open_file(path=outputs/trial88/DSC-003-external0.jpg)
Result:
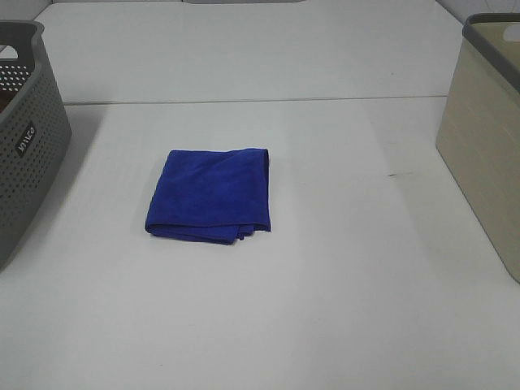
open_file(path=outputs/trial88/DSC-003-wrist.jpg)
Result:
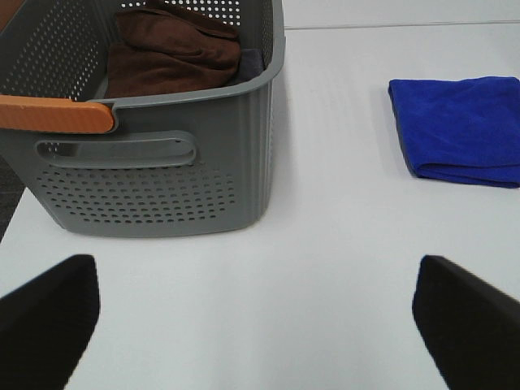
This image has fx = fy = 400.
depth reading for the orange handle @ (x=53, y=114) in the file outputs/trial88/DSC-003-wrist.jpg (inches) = 10.5
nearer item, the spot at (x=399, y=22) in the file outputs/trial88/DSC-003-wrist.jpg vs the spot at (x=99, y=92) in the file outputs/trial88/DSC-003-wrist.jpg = spot at (x=99, y=92) in the file outputs/trial88/DSC-003-wrist.jpg
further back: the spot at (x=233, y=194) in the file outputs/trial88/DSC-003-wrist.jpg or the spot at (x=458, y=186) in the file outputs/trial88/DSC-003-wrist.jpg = spot at (x=458, y=186) in the file outputs/trial88/DSC-003-wrist.jpg
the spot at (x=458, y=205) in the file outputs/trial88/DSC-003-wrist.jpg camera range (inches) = 17.0
